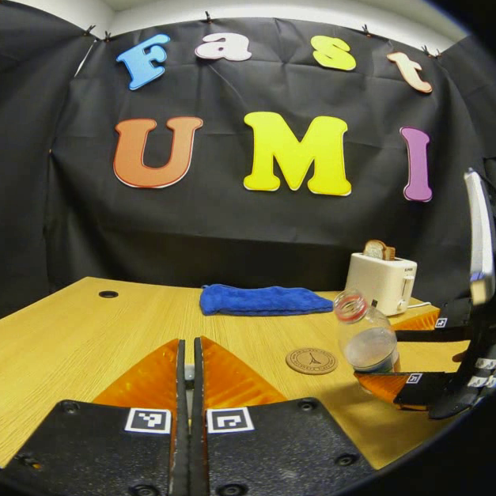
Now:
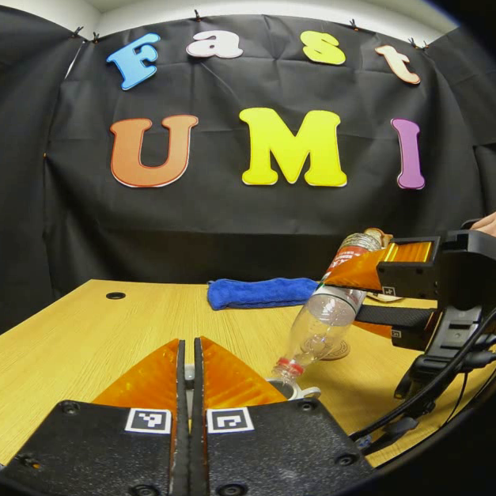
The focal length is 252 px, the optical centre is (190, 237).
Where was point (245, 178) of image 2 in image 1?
[247, 183]
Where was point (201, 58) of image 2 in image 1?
[209, 60]
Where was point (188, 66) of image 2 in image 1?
[196, 67]
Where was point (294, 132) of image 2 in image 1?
[299, 138]
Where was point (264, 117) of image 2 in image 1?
[269, 121]
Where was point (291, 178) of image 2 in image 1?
[294, 185]
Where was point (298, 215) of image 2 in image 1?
[299, 223]
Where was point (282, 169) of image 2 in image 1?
[284, 175]
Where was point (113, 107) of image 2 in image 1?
[120, 107]
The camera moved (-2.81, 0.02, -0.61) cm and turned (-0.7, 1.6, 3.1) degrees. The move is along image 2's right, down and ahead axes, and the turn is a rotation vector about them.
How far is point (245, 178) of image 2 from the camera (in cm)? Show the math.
Match in image 1: (247, 183)
Lens distortion: too large to triangulate
Estimated depth ≈ 73.7 cm
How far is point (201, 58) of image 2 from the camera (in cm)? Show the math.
Match in image 1: (209, 60)
Lens distortion: too large to triangulate
Estimated depth ≈ 75.4 cm
